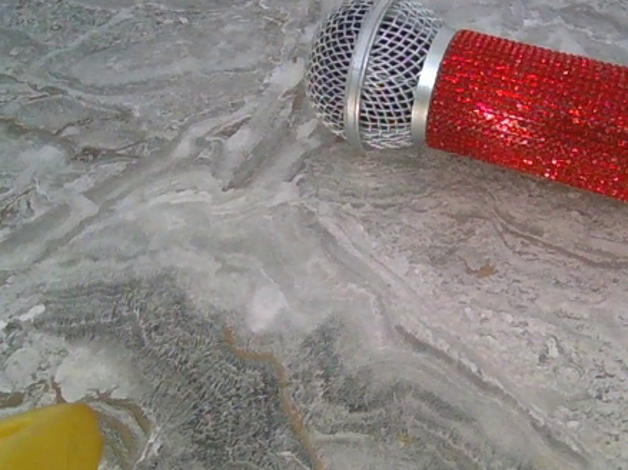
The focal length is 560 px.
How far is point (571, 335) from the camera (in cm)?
15.8
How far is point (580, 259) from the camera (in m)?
0.173
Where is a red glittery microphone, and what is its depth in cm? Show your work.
Location: (590, 120)
Edge pixels: (557, 181), (587, 57)
Size in pixels = √((587 − 557)² + (181 − 57)²) = 128 px
True size ≈ 3.7 cm
Depth = focal length × true size / size in pixels = 560 × 3.7 / 128 = 16.2 cm
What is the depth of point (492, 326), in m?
0.161
